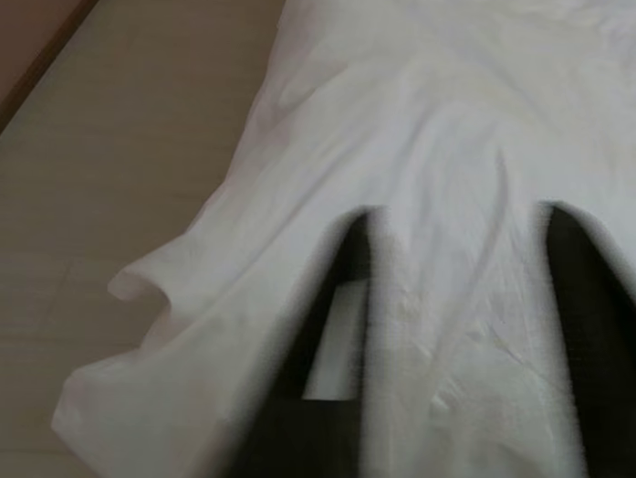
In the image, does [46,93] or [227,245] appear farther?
[46,93]

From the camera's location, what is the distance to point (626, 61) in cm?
73.9

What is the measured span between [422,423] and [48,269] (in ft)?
2.920

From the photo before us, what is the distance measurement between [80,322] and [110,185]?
1.180ft

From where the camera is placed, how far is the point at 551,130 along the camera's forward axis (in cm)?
55.3

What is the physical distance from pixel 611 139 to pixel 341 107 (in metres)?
0.279

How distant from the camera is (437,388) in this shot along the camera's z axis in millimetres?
511

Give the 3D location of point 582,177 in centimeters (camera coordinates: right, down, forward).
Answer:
(24.7, -5.8, 52.5)

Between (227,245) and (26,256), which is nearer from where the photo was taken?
(227,245)

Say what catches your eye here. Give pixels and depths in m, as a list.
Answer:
- floor (95,139): 1.469 m

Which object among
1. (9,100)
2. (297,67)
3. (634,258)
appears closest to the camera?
(634,258)

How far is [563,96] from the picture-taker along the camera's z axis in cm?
62.3

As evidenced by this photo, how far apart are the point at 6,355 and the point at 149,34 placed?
1117mm

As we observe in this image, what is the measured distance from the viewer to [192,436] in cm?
56.8

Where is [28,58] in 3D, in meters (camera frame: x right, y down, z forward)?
(-0.684, -0.433, 1.550)

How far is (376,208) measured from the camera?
0.508m

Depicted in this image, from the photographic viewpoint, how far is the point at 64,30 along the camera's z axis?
5.661 ft

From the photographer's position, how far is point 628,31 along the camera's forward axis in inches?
31.90
